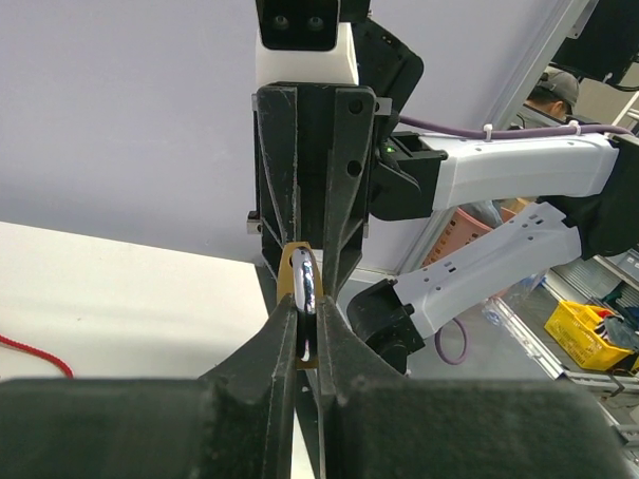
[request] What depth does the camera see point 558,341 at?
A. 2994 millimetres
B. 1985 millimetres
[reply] A. 2994 millimetres
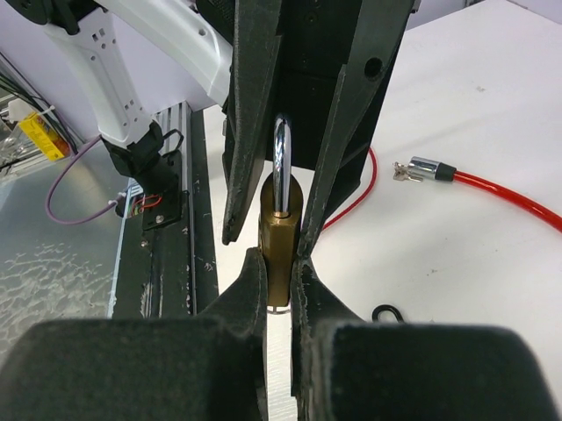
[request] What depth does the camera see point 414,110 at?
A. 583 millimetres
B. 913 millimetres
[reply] A. 583 millimetres
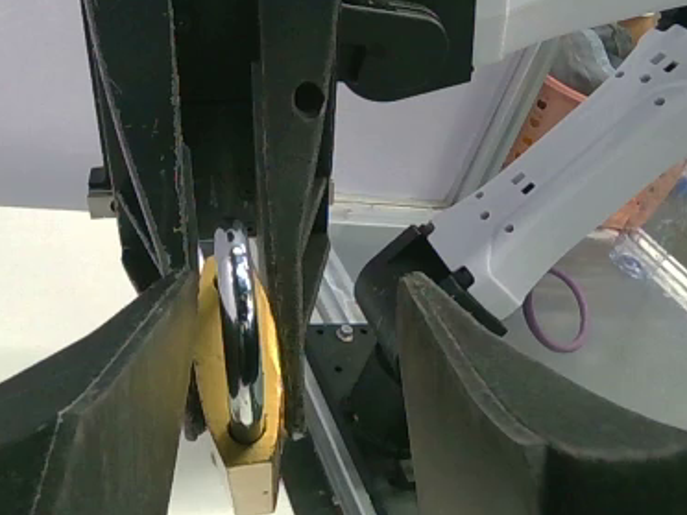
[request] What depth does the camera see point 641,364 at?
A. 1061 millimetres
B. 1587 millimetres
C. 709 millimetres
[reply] C. 709 millimetres
